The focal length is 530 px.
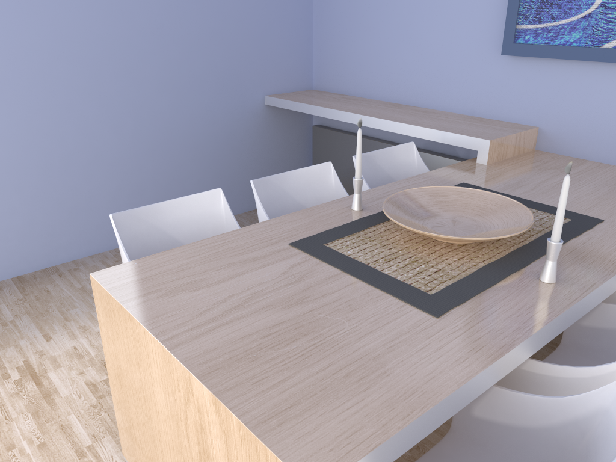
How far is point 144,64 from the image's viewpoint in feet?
10.5

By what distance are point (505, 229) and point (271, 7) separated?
2602 millimetres

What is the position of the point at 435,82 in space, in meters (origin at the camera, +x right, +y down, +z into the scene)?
(0.78, -0.90, 3.24)

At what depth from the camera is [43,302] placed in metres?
2.81

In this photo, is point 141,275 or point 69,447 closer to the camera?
point 141,275

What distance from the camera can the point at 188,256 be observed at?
1663mm

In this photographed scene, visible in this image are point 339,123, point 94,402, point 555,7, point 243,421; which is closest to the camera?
point 243,421

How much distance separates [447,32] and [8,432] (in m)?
2.92

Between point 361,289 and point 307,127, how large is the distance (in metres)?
2.88

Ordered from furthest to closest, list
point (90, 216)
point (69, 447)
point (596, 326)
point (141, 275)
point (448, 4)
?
point (90, 216), point (448, 4), point (69, 447), point (596, 326), point (141, 275)

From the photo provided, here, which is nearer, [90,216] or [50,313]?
[50,313]

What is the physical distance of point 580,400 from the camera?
111 cm

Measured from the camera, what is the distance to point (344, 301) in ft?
4.62

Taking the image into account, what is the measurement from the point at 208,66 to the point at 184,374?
8.91 ft

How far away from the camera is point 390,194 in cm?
220

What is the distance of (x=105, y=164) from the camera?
3.23m

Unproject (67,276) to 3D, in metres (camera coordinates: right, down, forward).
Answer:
(-1.39, 0.26, 3.08)

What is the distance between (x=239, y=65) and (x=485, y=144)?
183 cm

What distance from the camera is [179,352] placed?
1.20m

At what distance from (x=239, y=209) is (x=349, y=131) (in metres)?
1.00

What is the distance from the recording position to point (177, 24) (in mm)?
3259

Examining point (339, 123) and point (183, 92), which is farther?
point (339, 123)

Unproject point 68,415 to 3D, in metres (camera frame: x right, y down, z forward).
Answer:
(-0.91, 0.70, 2.04)
